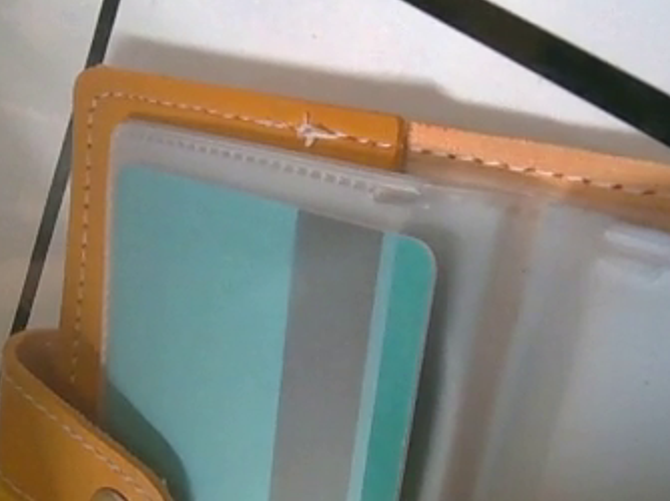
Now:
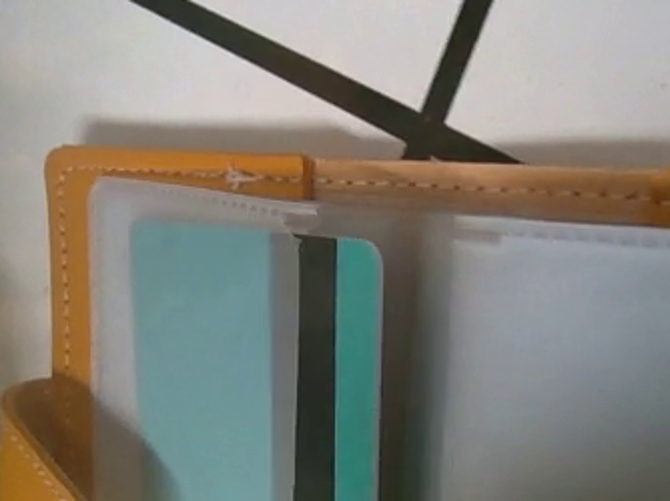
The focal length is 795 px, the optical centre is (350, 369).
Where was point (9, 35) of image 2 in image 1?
out of view
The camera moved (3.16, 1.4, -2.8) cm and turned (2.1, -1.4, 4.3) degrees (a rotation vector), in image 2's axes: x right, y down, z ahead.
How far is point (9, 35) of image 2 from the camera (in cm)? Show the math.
Same point in image 1: out of view, so can't triangulate
Estimated depth ≈ 14.6 cm
